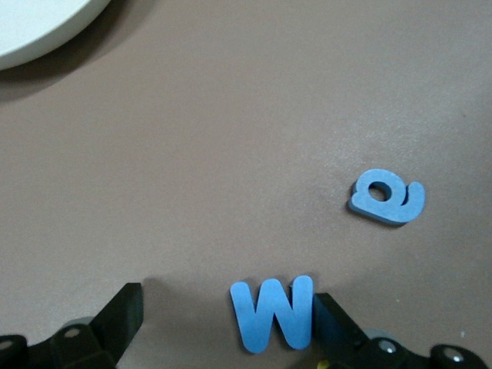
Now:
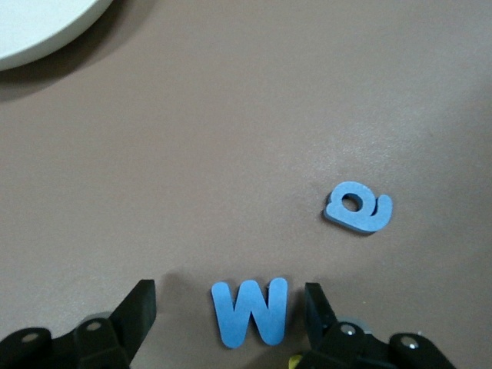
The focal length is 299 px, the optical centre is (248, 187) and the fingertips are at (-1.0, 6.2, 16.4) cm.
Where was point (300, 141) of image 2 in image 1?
[320, 128]
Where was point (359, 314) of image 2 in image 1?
[392, 314]
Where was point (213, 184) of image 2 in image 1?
[227, 177]
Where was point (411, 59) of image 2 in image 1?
[437, 35]
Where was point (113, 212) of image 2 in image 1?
[123, 211]
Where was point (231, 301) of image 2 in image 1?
[252, 302]
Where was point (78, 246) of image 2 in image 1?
[88, 247]
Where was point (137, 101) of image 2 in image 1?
[145, 94]
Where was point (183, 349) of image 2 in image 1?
[200, 355]
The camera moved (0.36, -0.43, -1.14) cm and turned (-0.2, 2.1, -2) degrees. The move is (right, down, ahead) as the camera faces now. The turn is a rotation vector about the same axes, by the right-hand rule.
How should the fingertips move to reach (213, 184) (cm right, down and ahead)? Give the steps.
Same point in image 1: (227, 177)
Lens distortion: small
Corrected for the turn = (227, 177) rotated by (0.2, -2.1, 2) degrees = (216, 175)
Disparity in y = 175 - 184 = -9 px, too small to triangulate
Depth ~ 17.2 cm
Right of the camera = (x - centre x) * depth / focal length = (213 - 248) * 17.2 / 299 = -2.0 cm
Down from the camera = (y - centre y) * depth / focal length = (184 - 187) * 17.2 / 299 = -0.2 cm
From the fingertips = (right, down, depth) - fingertips = (-2.0, -0.2, 17.2) - (-1.0, 6.2, 16.4) = (-1.0, -6.4, 0.8) cm
Is that point where the fingertips would close? no
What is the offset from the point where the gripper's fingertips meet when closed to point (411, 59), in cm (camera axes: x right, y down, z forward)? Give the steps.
Same point in image 1: (437, 35)
Lens distortion: small
Corrected for the turn = (437, 35) rotated by (0.2, -2.1, 2) degrees = (427, 43)
Disparity in x = 427 - 411 = 16 px
Pixels from centre = 427 - 248 = 179 px
Depth = (focal length * move right - pixels from centre * move ahead) / disparity = (299 * 0.36 - 179 * (-1.14)) / 16 = (107.64 - (-204.06)) / 16 = 311.7 / 16 = 19.5 cm
Right of the camera ~ 10.8 cm
Down from the camera ~ -8.5 cm
From the fingertips = (right, down, depth) - fingertips = (10.8, -8.5, 19.5) - (-1.0, 6.2, 16.4) = (11.8, -14.7, 3.1) cm
Is that point where the fingertips would close? no
